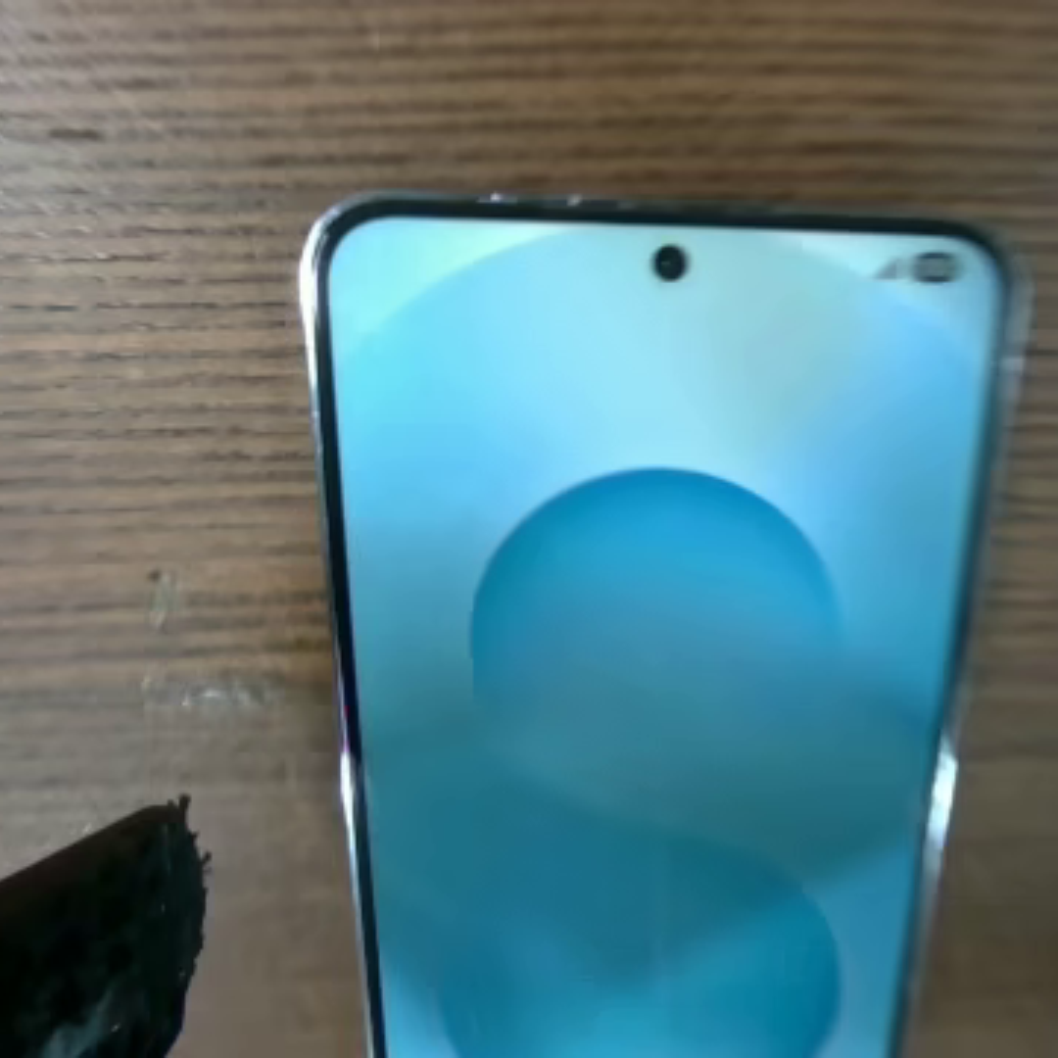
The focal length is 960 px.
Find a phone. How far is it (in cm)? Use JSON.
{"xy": [665, 398], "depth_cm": 9.8}
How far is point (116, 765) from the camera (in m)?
0.115
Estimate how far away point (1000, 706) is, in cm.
12.2
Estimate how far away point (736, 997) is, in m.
0.122
